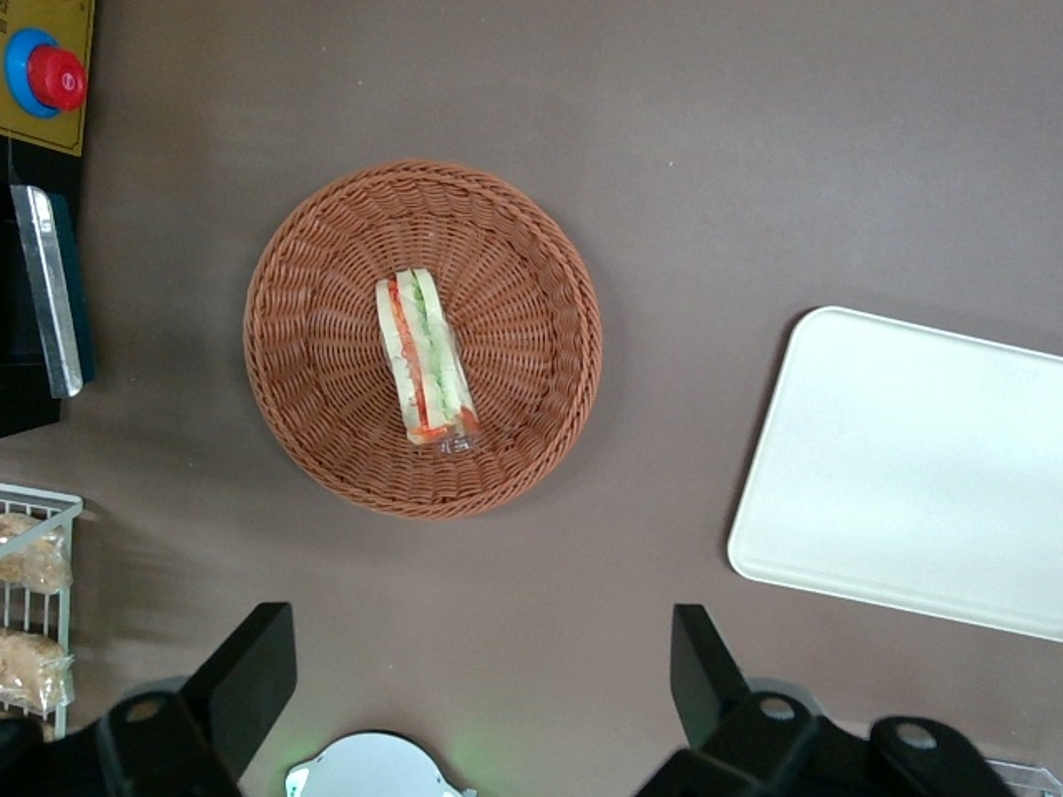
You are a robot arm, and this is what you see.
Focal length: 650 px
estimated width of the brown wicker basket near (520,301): 29 cm.
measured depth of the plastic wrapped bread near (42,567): 58 cm.
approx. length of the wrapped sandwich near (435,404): 16 cm.
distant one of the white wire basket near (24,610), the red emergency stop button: The white wire basket.
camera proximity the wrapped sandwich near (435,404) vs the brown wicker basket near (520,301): The wrapped sandwich.
